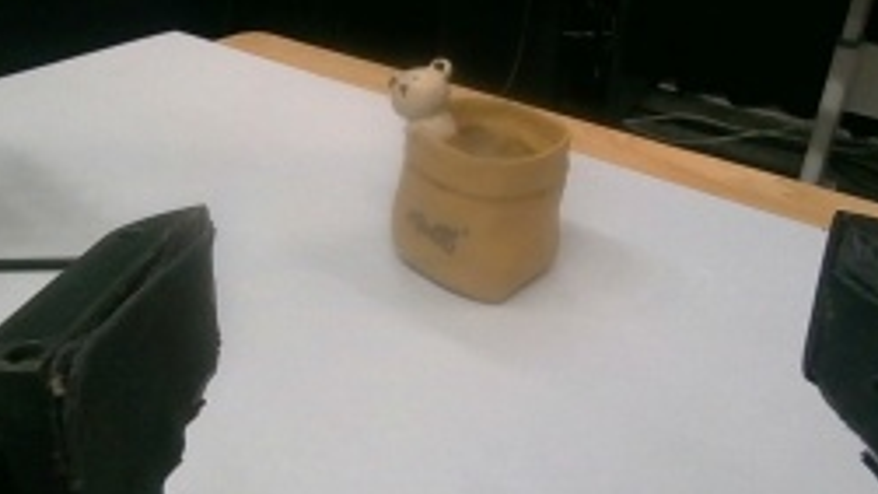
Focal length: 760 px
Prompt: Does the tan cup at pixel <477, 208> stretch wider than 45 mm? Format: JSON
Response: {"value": true}

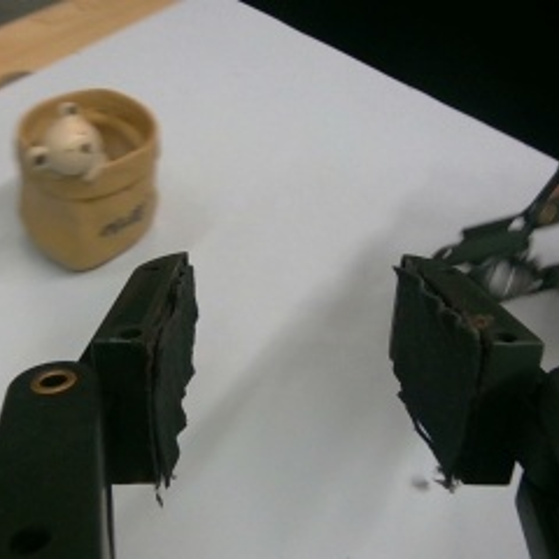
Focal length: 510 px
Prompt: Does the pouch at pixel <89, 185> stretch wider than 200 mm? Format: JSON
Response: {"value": false}

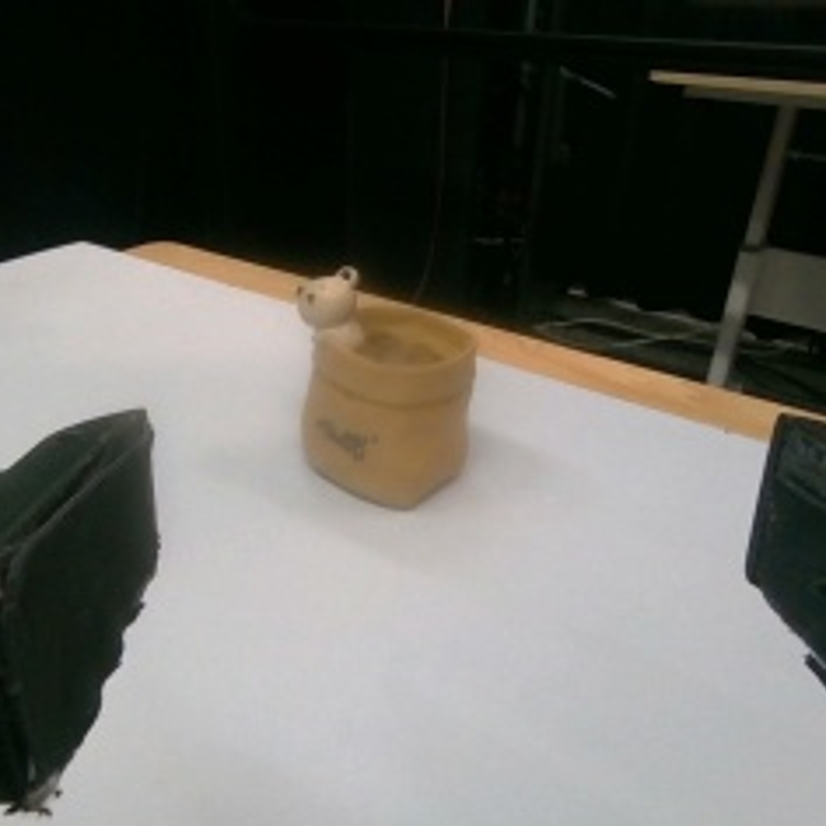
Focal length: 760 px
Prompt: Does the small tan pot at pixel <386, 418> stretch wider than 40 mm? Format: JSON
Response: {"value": true}

